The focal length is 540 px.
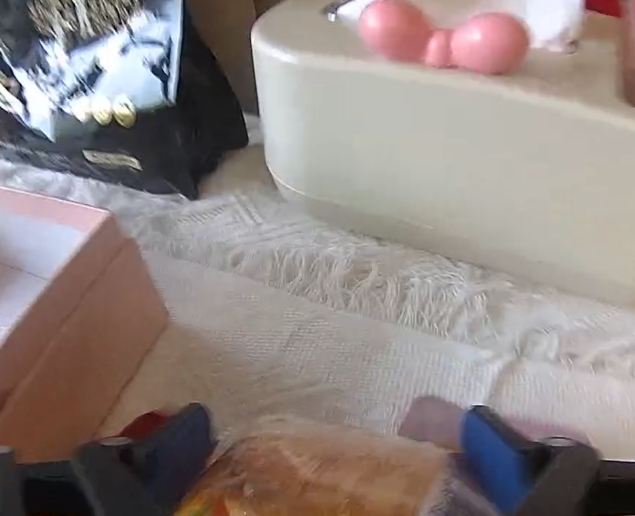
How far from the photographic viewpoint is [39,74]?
314mm

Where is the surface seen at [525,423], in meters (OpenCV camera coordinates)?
(0.088, 0.069, 0.210)

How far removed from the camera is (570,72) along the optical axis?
0.681ft

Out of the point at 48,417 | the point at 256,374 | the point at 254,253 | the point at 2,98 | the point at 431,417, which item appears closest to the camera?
the point at 48,417

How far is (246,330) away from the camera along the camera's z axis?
0.852ft

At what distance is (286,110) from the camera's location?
0.788 ft

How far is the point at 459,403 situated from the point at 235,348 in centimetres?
10.6

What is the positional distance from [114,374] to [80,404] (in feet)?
0.082

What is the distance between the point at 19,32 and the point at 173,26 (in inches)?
5.26

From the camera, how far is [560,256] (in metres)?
0.213

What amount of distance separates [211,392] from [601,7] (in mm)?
440

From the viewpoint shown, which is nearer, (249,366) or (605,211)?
(605,211)

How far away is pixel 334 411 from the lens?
0.739ft

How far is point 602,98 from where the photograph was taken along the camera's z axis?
0.195m

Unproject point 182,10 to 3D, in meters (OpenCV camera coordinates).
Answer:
(-0.068, -0.124, 0.247)

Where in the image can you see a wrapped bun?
(329, 501)

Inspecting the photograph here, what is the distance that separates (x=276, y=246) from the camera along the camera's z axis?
295 millimetres

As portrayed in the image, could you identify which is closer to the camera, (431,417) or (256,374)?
(431,417)

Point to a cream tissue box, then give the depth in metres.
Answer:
(504,158), 0.198 metres
